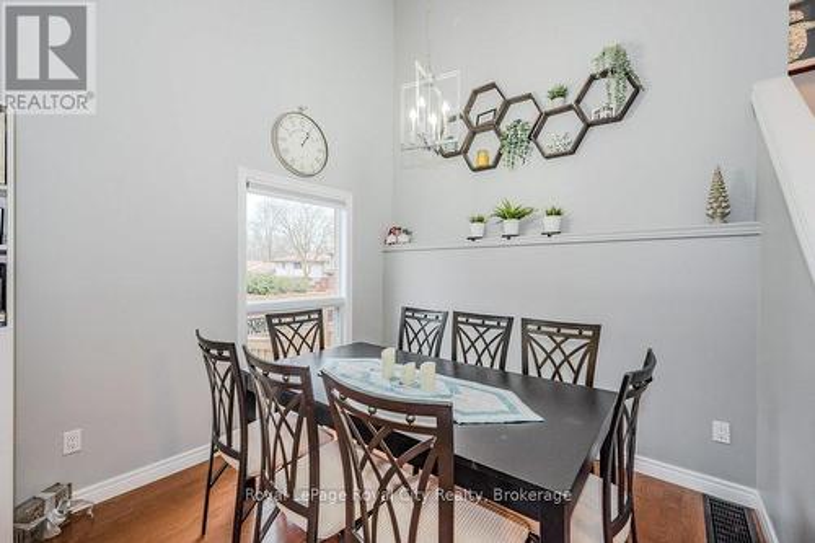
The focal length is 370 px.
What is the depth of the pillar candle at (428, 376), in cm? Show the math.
Endpoints: (428, 361), (428, 391)
Actual size ≈ 13.5 cm
Apparent size = 391 − 361 = 30 px
Depth = focal length × actual size ÷ apparent size = 370 × 13.5 ÷ 30 = 166.5 cm
